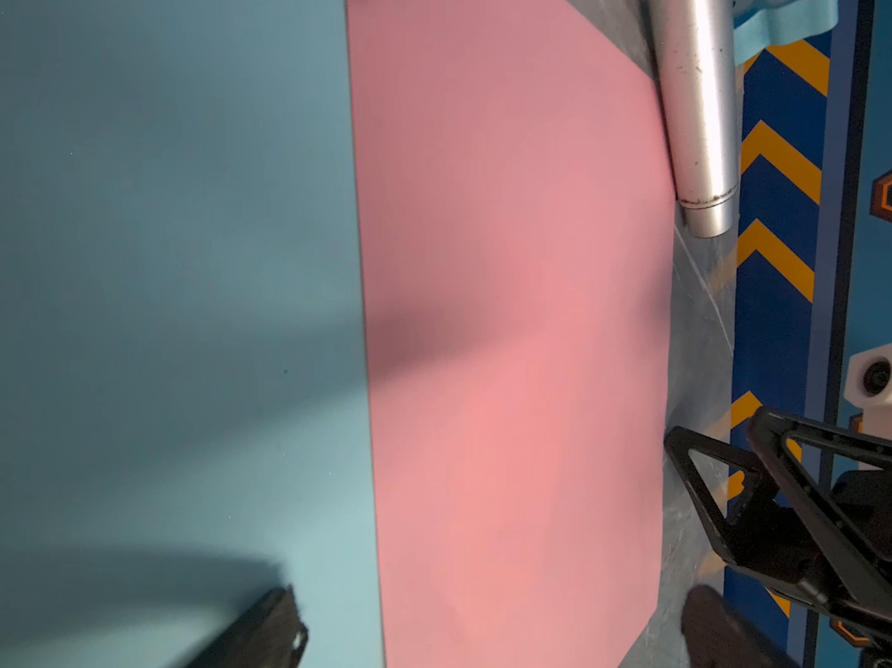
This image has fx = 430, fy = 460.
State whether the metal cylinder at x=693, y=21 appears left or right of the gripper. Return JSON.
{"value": "right"}
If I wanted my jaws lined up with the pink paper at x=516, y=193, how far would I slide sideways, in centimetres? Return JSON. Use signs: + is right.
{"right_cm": 0.8}
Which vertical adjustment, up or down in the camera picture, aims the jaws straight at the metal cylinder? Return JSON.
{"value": "up"}
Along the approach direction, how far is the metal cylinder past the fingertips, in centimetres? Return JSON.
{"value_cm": 16.9}
